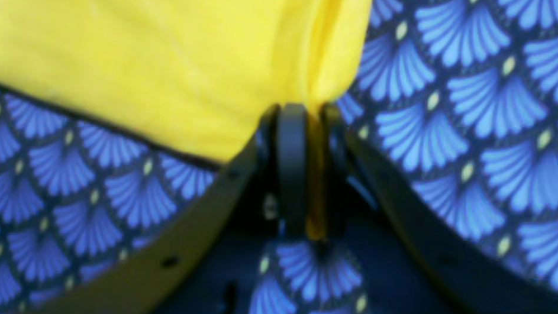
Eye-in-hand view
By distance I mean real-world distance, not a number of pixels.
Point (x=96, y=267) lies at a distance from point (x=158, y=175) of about 47 mm.
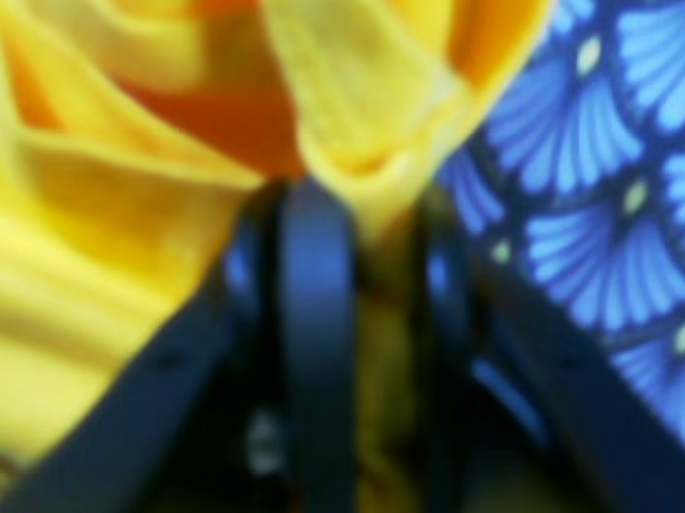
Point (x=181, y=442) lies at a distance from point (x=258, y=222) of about 33 mm.
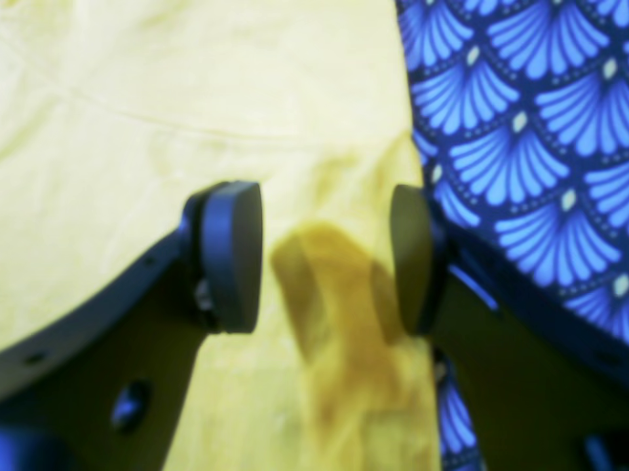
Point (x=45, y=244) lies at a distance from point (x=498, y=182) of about 192 mm.
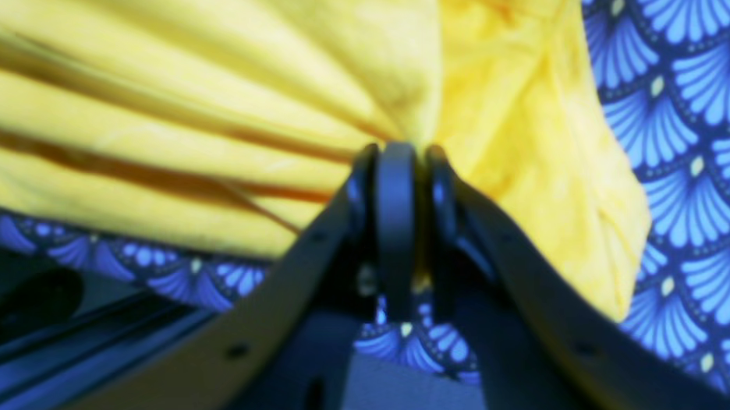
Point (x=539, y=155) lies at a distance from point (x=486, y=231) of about 53 mm.
